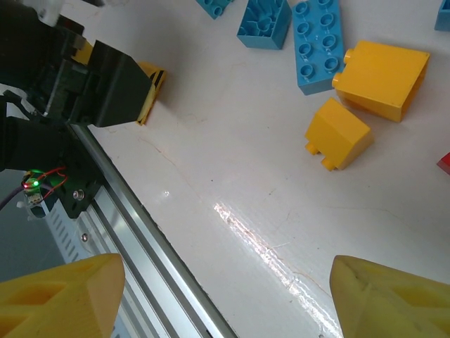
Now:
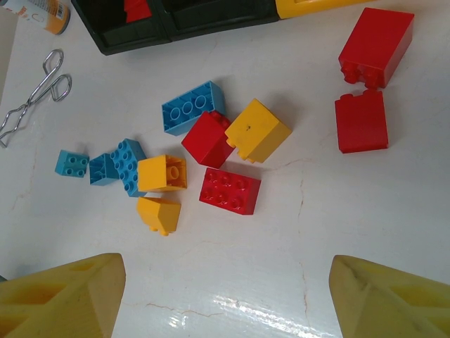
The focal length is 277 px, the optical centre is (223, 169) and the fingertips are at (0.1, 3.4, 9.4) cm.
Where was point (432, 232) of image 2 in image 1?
out of view
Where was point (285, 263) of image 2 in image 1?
out of view
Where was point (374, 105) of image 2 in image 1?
out of view
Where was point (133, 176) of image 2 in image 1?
[325, 59]
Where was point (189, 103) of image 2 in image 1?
out of view
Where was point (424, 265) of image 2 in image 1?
out of view
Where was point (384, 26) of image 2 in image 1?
out of view
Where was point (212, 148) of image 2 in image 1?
out of view
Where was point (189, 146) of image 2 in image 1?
out of view
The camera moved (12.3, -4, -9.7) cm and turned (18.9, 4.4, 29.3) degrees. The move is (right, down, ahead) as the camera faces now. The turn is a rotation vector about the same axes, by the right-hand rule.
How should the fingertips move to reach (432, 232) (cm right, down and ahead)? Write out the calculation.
In image 1: out of view, so can't triangulate
Depth by eye ≈ 17.6 cm
Right of the camera = (x − centre x) × depth ÷ focal length = (432 − 223) × 17.6 ÷ 277 = 13.3 cm
Down from the camera = (y − centre y) × depth ÷ focal length = (232 − 169) × 17.6 ÷ 277 = 4.0 cm
Offset = (right, down, depth) − fingertips = (13.3, 4.0, 17.6) − (0.1, 3.4, 9.4) = (13.2, 0.6, 8.2) cm
Between the fingers? no
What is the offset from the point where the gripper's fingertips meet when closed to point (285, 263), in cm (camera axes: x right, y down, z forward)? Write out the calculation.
In image 1: out of view, so can't triangulate
Depth by eye ≈ 22.3 cm
Right of the camera = (x − centre x) × depth ÷ focal length = (285 − 223) × 22.3 ÷ 277 = 5.0 cm
Down from the camera = (y − centre y) × depth ÷ focal length = (263 − 169) × 22.3 ÷ 277 = 7.6 cm
Offset = (right, down, depth) − fingertips = (5.0, 7.6, 22.3) − (0.1, 3.4, 9.4) = (4.9, 4.2, 12.9) cm
Between the fingers? no
